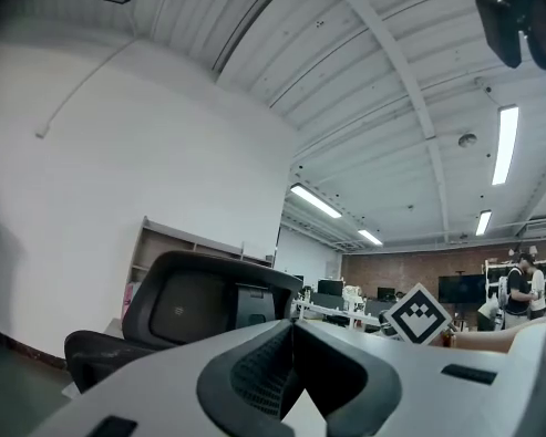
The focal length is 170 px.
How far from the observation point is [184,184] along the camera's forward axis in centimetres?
108.5

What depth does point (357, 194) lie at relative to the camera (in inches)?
116.47

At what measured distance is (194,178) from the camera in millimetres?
1132

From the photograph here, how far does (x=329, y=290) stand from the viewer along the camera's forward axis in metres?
2.975

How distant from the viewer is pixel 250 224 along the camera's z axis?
1339mm

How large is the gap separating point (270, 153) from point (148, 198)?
112.1 centimetres

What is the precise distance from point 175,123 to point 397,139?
7.370 ft

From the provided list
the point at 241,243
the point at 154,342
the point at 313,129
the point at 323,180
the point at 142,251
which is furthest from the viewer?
the point at 323,180

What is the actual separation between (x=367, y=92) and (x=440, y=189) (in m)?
1.856

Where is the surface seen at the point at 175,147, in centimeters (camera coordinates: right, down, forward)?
(-68.4, -50.6, 108.0)

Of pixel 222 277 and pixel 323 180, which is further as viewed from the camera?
pixel 323 180

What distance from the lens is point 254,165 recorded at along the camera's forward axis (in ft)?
4.799

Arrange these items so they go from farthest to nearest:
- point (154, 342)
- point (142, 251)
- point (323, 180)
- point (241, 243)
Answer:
1. point (323, 180)
2. point (241, 243)
3. point (142, 251)
4. point (154, 342)

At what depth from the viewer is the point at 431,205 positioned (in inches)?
97.50

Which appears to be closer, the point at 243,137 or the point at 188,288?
the point at 188,288

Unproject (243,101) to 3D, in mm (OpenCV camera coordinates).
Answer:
(-312, -1163, 1510)

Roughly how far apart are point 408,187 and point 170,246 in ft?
10.752

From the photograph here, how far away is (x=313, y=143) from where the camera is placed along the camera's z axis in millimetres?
2091

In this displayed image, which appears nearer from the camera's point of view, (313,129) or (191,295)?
(191,295)

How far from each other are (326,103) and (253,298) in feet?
6.313

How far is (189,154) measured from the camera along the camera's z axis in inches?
44.82

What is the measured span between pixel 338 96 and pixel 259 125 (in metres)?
0.825

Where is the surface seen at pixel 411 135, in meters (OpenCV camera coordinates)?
(1.552, -1.022, 1.480)
